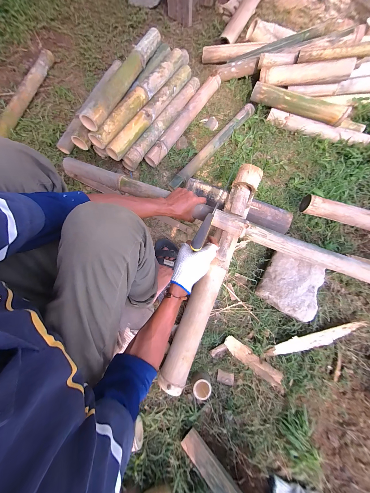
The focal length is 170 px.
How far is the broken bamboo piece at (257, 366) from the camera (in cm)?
59.1
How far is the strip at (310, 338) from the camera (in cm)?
57.5
